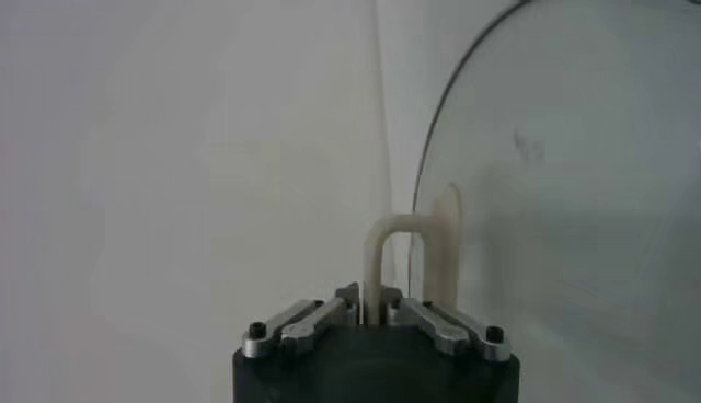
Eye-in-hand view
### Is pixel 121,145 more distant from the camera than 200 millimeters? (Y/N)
Y

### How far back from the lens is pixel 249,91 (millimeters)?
~417 millimeters

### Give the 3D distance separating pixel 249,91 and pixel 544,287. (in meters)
~0.37 meters

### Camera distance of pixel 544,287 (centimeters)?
~17 centimeters

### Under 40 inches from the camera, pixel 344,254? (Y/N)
Y

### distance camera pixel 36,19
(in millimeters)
~388 millimeters

